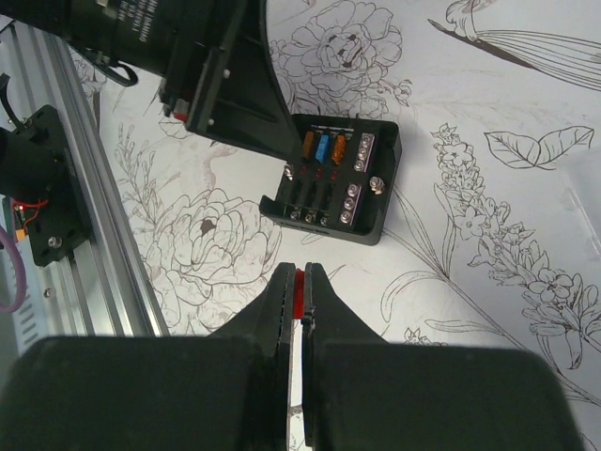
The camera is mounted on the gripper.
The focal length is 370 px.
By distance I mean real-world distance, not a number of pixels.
* **the point at (203, 222) distance from the point at (290, 90):** 5.7 inches.
* **spatial distance the point at (216, 192) to the point at (330, 54):** 6.4 inches.
* **the point at (19, 28) observed depth:** 21.1 inches.
* **relative depth the point at (111, 127) wrt the point at (257, 247):** 4.1 inches.
* **distance from the point at (19, 28) to the point at (111, 127):** 11.7 inches.
* **depth reading for the point at (203, 222):** 13.0 inches.
* **sensor-to-point at (330, 54) distance:** 13.2 inches.
* **camera-to-point at (290, 90) distance:** 13.4 inches.
